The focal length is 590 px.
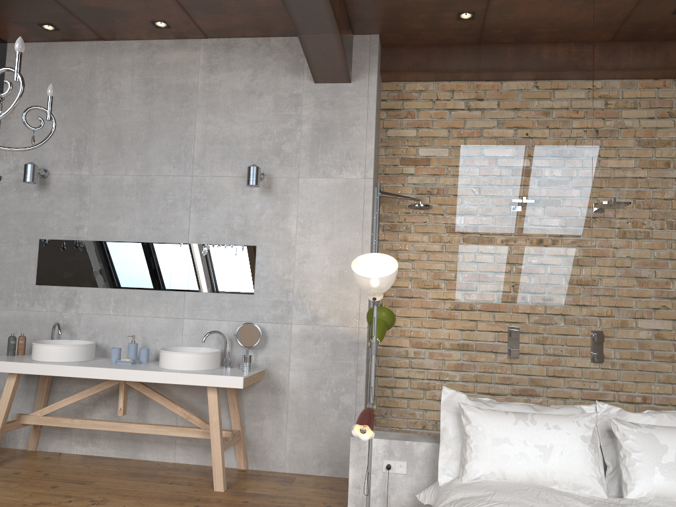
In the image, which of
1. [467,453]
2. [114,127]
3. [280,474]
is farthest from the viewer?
[114,127]

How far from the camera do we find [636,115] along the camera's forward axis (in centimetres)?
360

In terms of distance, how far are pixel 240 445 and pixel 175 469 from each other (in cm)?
50

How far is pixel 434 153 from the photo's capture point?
3765 millimetres

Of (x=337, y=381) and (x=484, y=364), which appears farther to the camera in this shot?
(x=337, y=381)

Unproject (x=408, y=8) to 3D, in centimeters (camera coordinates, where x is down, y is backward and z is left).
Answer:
(-162, -387, -47)

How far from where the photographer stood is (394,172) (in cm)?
379

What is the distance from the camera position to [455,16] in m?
3.82

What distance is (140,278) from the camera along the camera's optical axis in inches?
183

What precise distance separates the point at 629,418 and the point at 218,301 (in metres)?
2.91

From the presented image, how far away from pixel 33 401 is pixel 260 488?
2093 millimetres

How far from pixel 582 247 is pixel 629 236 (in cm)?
28

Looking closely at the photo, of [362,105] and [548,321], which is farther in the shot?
[362,105]

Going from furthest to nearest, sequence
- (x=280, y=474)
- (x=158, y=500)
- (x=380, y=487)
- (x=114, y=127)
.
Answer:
(x=114, y=127)
(x=280, y=474)
(x=158, y=500)
(x=380, y=487)

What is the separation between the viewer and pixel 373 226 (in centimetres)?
378

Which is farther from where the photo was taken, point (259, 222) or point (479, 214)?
point (259, 222)

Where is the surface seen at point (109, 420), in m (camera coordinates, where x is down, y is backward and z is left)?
(1.31, -4.60, 1.79)

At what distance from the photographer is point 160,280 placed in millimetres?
4624

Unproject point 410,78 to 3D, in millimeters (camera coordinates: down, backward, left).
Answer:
(-1146, -3827, -473)

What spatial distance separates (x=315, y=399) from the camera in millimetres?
4382

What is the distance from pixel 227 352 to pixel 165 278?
2.53 feet

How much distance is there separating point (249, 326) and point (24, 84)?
2.45 metres

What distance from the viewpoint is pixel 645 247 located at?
3535mm
